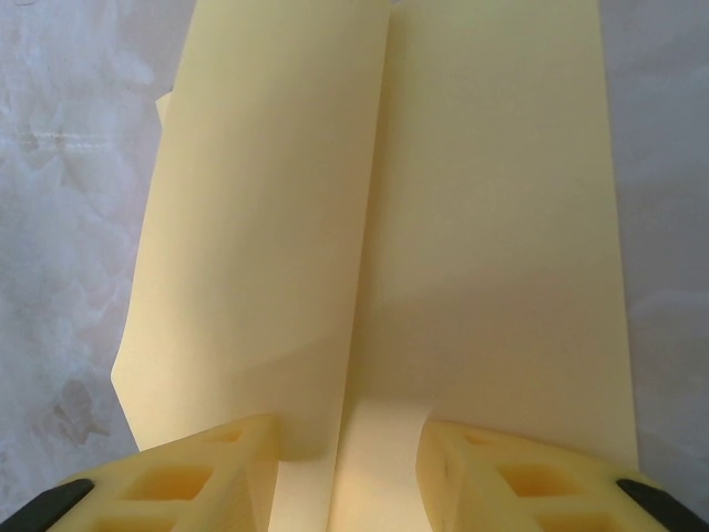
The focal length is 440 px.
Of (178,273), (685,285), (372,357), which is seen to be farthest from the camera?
(178,273)

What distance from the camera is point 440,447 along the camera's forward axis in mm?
78

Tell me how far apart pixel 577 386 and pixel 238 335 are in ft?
0.25

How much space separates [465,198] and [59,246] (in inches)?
5.84

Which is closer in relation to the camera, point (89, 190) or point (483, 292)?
point (483, 292)

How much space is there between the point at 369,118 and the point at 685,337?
61 mm

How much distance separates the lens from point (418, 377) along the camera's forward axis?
0.09 m

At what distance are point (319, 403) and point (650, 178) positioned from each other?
7.7 cm

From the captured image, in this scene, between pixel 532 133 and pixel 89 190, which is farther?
pixel 89 190

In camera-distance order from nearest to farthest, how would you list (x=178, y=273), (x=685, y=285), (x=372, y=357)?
(x=685, y=285)
(x=372, y=357)
(x=178, y=273)

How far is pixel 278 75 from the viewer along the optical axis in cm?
8.7

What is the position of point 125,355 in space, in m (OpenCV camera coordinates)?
(-0.075, 0.028, 0.141)

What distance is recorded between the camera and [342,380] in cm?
9.6

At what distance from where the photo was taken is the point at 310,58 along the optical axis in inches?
3.23

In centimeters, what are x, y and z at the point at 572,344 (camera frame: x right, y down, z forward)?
(3.6, 1.2, 7.1)

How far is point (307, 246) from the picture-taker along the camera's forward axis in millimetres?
93

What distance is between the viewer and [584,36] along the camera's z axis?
0.06 m

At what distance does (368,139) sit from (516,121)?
0.086 feet

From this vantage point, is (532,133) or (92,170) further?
(92,170)

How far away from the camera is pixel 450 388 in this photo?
0.274 feet

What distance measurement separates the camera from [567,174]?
6.6cm

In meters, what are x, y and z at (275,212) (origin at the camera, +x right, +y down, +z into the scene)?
(-0.017, -0.013, 0.095)

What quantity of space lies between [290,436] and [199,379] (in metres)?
0.04
